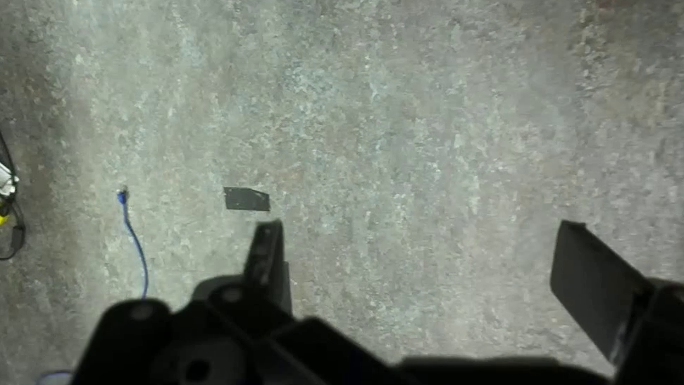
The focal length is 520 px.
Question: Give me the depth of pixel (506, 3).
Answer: 0.82 m

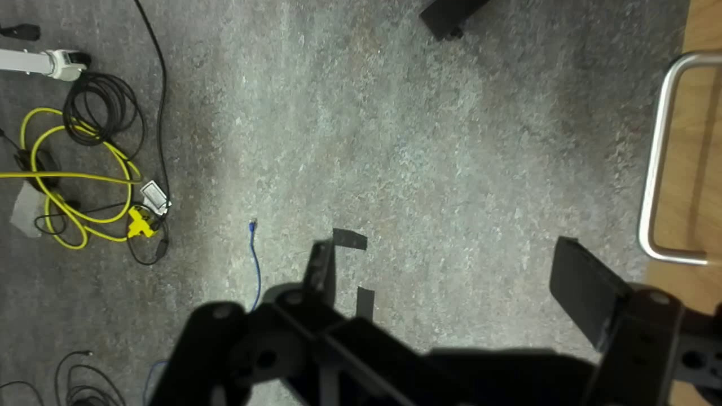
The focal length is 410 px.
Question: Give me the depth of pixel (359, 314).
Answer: 1.19 m

